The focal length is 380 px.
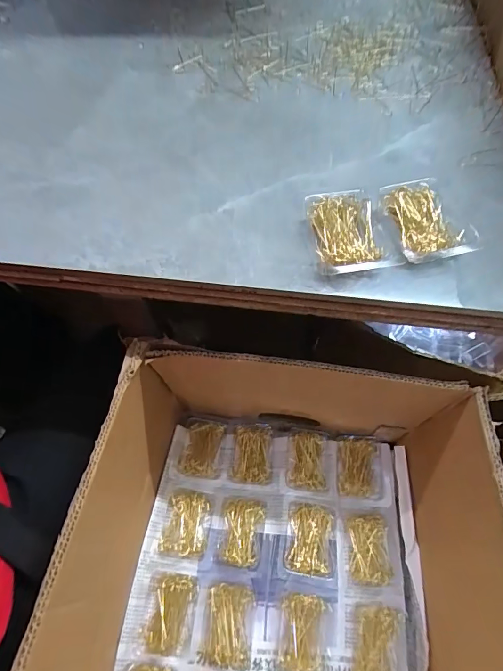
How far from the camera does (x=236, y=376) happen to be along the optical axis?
15.56 inches

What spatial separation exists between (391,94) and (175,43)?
0.31m

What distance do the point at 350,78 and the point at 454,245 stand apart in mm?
280

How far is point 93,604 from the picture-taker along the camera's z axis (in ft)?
1.13

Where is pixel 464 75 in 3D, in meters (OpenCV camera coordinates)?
(0.256, -0.312, 0.454)

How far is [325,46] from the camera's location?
1.616 feet

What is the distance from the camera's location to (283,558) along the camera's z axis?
1.459ft

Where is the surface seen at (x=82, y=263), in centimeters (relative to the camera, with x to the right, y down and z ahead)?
(-14.5, -6.2, 32.5)

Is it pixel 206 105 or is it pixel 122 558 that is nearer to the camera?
pixel 122 558

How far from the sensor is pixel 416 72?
46.5 centimetres

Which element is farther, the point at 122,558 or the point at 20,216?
the point at 122,558

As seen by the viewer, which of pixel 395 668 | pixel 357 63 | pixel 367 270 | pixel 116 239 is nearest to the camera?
pixel 367 270

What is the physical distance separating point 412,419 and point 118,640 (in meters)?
0.41

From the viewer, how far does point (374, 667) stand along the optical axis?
39.3 cm

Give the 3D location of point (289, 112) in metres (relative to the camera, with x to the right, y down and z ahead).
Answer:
(0.043, -0.253, 0.428)

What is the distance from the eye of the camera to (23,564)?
33.4cm

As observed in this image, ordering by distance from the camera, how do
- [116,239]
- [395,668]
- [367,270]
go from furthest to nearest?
[395,668], [116,239], [367,270]

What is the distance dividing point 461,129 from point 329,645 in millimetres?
587

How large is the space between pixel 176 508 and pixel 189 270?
31.4 centimetres

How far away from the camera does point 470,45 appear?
48.1 cm

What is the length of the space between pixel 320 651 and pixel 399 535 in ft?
0.50

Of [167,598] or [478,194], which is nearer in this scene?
[478,194]

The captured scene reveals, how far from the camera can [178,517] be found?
470 millimetres
